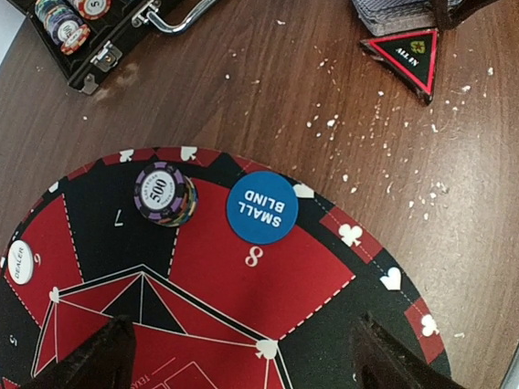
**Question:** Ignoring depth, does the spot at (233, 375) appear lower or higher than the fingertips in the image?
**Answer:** In the image, the spot at (233, 375) appears lower than the fingertips.

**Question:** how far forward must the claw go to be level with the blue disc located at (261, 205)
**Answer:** 0.113 m.

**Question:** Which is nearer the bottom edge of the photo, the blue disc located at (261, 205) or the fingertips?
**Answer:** The fingertips are closer to the bottom edge than the blue disc located at (261, 205).

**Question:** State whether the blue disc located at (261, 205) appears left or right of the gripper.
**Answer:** Going by the photo, right.

